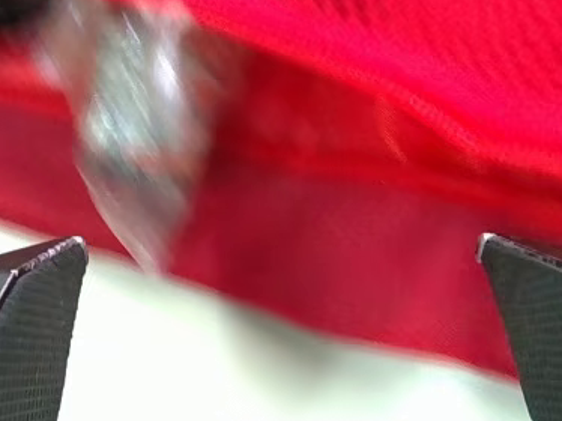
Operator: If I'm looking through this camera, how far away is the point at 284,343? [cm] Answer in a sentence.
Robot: The camera sees the point at 284,343 at a depth of 14.1 centimeters.
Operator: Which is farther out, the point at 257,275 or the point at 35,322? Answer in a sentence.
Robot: Comparing the point at 35,322 and the point at 257,275, the more distant object is the point at 257,275.
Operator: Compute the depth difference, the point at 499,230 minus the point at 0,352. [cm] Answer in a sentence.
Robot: The point at 499,230 sits deeper in the scene than the point at 0,352, by 4.8 centimeters.
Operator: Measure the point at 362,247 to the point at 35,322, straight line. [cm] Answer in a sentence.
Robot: Measured in 3D, the distance from the point at 362,247 to the point at 35,322 is 7.2 centimeters.
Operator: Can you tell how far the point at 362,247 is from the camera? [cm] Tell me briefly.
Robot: The point at 362,247 is at a depth of 12.7 centimeters.
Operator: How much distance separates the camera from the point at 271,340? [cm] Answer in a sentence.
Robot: In camera coordinates, the point at 271,340 has a depth of 14.1 centimeters.
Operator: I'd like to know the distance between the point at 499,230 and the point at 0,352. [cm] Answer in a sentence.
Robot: The straight-line distance between the point at 499,230 and the point at 0,352 is 8.7 centimeters.
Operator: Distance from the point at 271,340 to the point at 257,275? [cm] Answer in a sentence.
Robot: As the crow flies, the point at 257,275 to the point at 271,340 is 1.6 centimeters.
